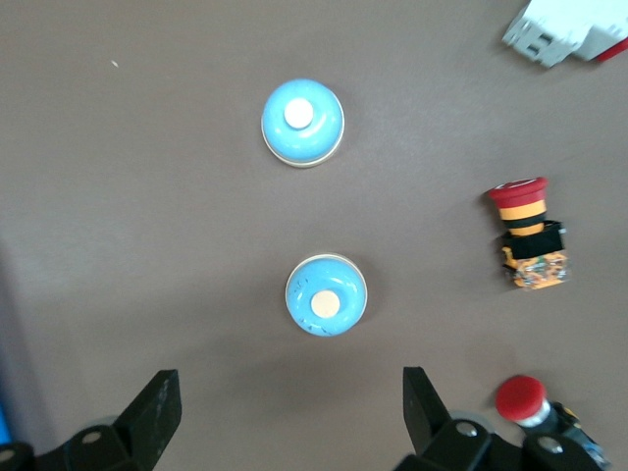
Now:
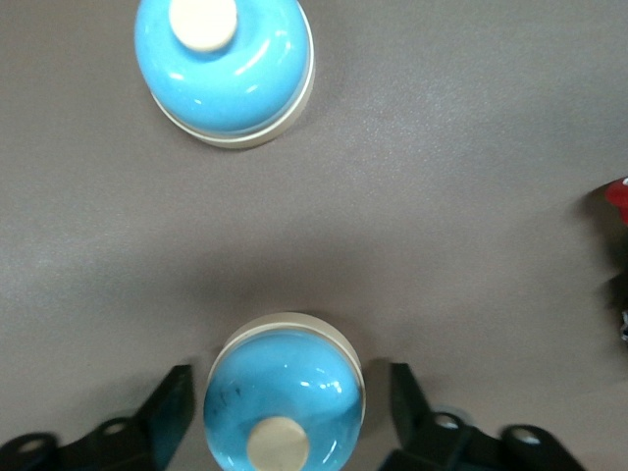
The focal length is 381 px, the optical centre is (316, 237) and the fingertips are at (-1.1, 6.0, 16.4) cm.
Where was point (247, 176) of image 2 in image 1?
[308, 181]
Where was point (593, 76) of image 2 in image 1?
[485, 133]
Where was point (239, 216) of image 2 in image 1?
[304, 201]
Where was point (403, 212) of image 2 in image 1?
[388, 201]
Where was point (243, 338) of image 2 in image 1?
[309, 260]
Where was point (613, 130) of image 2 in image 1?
[495, 161]
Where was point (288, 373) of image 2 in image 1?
[330, 275]
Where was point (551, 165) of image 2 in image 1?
[465, 178]
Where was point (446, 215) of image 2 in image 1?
[410, 203]
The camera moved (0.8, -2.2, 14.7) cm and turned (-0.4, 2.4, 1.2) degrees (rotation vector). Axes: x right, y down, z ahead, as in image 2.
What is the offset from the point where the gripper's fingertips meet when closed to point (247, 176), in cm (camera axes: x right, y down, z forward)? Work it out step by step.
Match in image 1: (308, 181)
Lens distortion: small
Corrected for the turn = (308, 181) rotated by (0.4, -2.4, -1.2) degrees = (291, 179)
Shift in x = 291 - 247 = 44 px
Pixels from centre = 291 - 316 = -25 px
Depth = (focal length × move right - pixels from centre × move ahead) / shift = (381 × 0.8 - (-25) × 14.7) / 44 = (304.8 - (-367.5)) / 44 = 672.3 / 44 = 15.3 cm
Right of the camera = (x - centre x) × depth / focal length = (247 - 316) × 15.3 / 381 = -2.8 cm
Down from the camera = (y - centre y) × depth / focal length = (176 - 237) × 15.3 / 381 = -2.4 cm
Offset = (right, down, depth) - fingertips = (-2.8, -2.4, 15.3) - (-1.1, 6.0, 16.4) = (-1.7, -8.4, -1.1) cm
If I closed now, would that point be between the fingertips? no
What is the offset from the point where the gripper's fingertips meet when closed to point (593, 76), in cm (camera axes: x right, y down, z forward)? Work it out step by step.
Match in image 1: (485, 133)
Lens distortion: small
Corrected for the turn = (485, 133) rotated by (0.4, -2.4, -1.2) degrees = (464, 129)
Shift in x = 464 - 593 = -129 px
Pixels from centre = 464 - 316 = 148 px
Depth = (focal length × move right - pixels from centre × move ahead) / shift = (381 × 0.8 - 148 × 14.7) / (-129) = (304.8 - 2175.6) / (-129) = -1870.8 / (-129) = 14.5 cm
Right of the camera ≈ 10.7 cm
Down from the camera ≈ -6.3 cm
Offset = (right, down, depth) - fingertips = (10.7, -6.3, 14.5) - (-1.1, 6.0, 16.4) = (11.8, -12.3, -1.9) cm
If I closed now, would that point be between the fingertips? no
